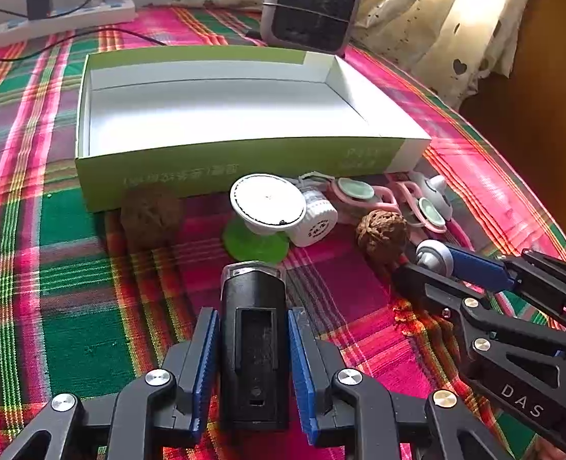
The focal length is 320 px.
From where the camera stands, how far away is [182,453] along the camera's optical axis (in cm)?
8.9

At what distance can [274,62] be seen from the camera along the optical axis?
272 mm

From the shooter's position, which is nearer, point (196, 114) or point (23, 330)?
point (23, 330)

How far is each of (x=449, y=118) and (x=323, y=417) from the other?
0.453 m

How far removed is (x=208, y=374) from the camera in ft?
0.283

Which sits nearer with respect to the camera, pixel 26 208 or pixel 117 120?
pixel 26 208

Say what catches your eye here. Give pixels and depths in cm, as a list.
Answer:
- black case (253,339): 10.4 cm

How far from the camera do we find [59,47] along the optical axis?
0.266 m

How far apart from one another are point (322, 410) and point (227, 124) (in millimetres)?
196

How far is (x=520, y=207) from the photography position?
29.3 cm

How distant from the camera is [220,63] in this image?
0.250 m

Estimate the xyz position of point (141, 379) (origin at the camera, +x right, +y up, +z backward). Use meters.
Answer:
(-0.037, -0.040, -0.071)

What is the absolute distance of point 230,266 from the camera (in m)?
0.127

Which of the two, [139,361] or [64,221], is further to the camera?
[64,221]

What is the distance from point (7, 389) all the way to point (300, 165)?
0.622ft

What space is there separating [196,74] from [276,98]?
0.074m

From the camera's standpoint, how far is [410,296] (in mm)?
161

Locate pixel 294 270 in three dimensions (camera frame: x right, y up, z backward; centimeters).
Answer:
(0.6, -2.0, -15.5)
